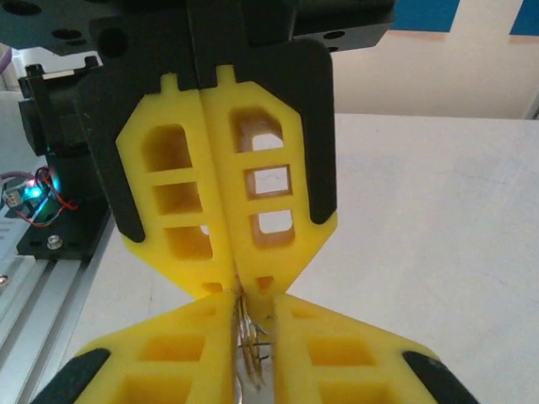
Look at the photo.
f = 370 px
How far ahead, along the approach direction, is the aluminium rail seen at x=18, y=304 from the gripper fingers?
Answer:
14.9 cm
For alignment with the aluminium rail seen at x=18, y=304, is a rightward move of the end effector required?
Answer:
no
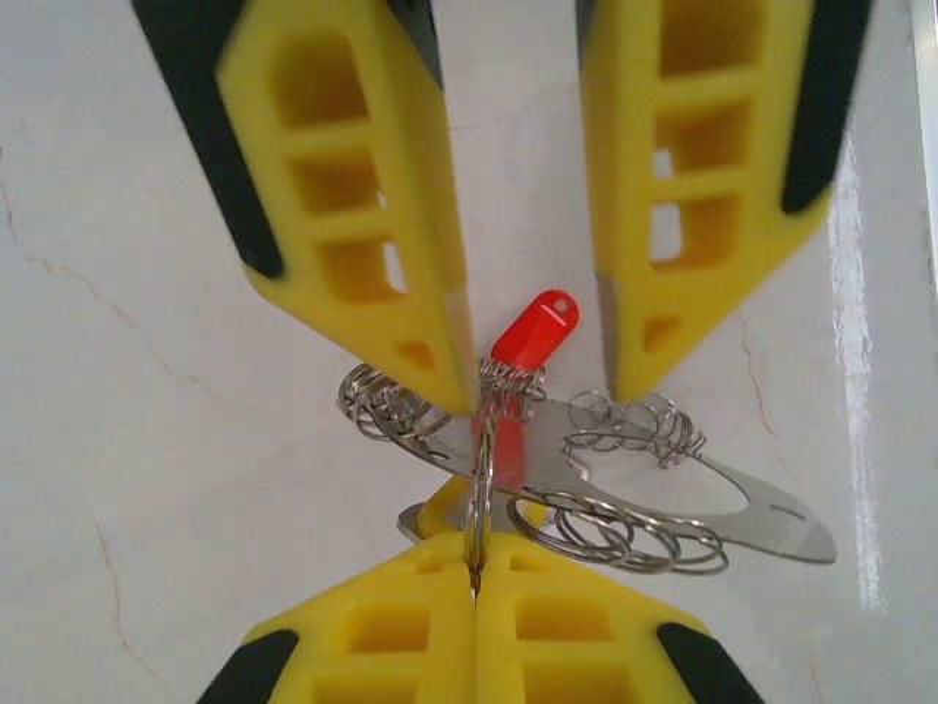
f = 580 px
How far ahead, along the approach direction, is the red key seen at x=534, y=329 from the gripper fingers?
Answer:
15.9 cm
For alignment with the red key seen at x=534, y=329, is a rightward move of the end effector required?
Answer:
yes
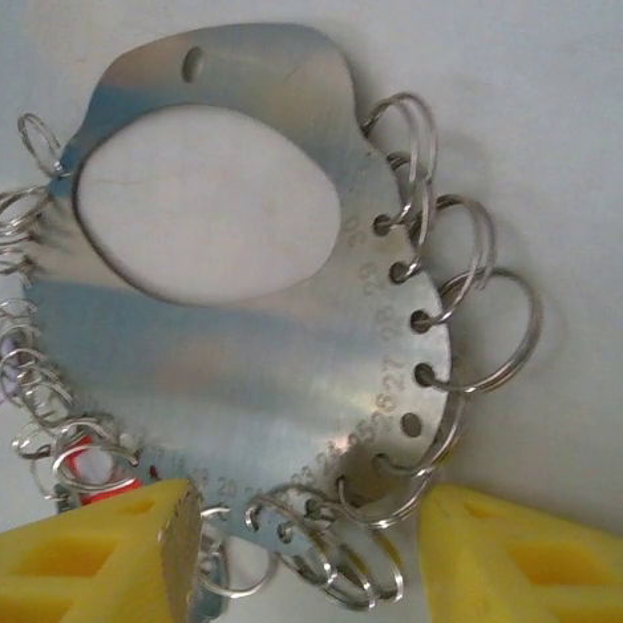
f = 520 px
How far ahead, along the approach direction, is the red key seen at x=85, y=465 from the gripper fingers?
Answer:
5.7 cm
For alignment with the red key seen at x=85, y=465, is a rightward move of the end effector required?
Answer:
no
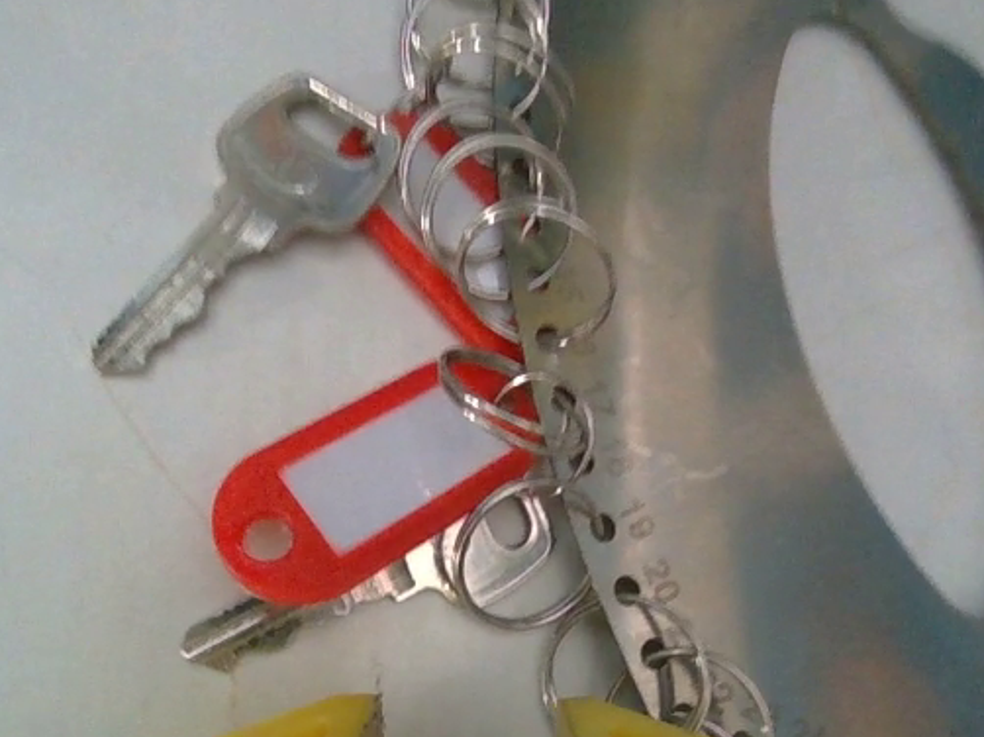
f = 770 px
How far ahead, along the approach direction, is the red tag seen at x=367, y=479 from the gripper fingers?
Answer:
2.1 cm
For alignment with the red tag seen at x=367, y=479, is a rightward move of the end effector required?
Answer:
no
